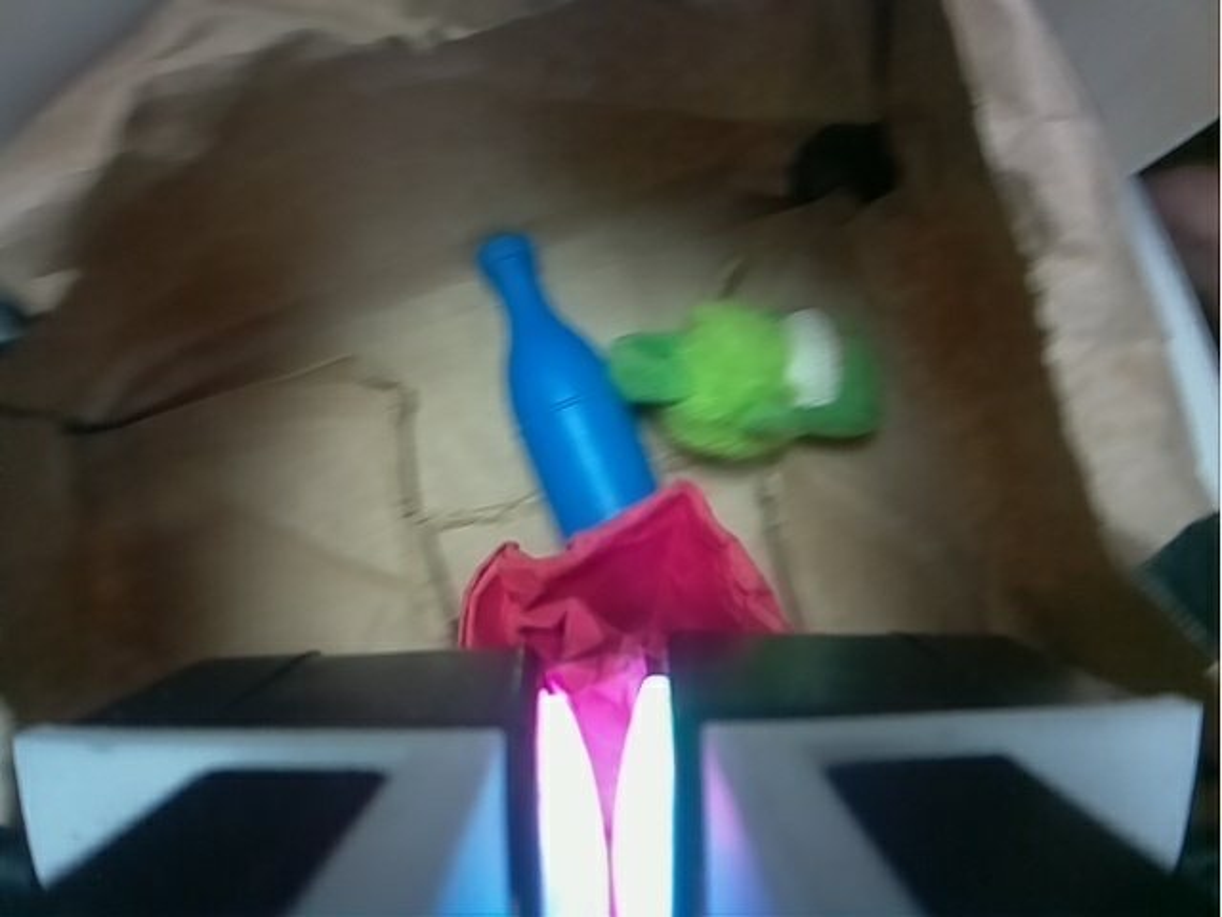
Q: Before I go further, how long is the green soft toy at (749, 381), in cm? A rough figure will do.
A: 7
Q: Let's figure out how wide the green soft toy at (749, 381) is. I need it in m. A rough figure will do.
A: 0.04
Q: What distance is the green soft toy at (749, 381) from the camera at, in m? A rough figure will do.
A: 0.16
